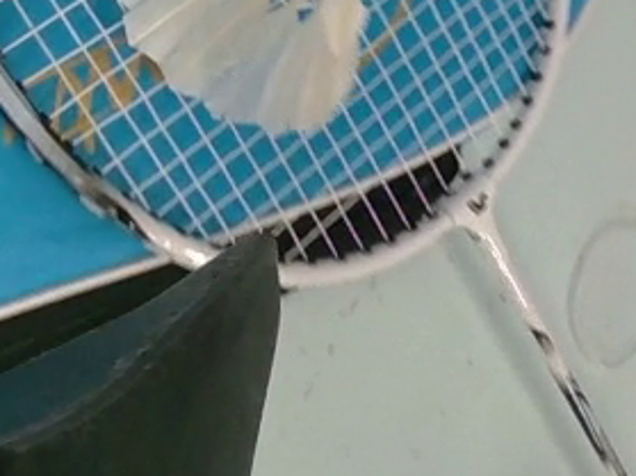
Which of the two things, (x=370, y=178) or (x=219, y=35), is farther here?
(x=370, y=178)

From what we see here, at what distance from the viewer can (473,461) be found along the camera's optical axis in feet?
1.14

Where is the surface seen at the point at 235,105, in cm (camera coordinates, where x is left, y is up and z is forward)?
(2.1, 3.5, 23.9)

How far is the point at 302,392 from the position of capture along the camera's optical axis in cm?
29.9

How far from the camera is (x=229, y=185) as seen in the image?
0.842ft

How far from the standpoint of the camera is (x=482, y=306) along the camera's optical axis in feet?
1.11

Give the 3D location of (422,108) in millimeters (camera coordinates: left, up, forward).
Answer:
(-34, 42, 288)

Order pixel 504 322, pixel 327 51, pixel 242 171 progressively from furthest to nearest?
pixel 504 322
pixel 242 171
pixel 327 51

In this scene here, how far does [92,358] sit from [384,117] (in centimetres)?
19.2

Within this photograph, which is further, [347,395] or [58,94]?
[347,395]

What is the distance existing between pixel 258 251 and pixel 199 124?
11.3 centimetres

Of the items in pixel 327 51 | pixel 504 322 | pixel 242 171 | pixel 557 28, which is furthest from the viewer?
pixel 504 322

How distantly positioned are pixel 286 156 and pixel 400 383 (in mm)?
102

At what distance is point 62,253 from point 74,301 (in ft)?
0.04

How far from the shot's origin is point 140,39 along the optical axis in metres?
0.24

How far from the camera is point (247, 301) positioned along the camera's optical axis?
13.5 centimetres

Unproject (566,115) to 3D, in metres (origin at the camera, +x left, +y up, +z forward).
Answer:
(-0.101, 0.050, 0.352)

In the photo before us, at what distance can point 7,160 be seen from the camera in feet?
0.75

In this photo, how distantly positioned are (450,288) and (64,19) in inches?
6.51

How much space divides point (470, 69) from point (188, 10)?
103 millimetres

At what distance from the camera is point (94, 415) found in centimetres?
8.6

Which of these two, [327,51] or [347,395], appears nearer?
[327,51]

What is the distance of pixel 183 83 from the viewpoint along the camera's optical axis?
0.796ft
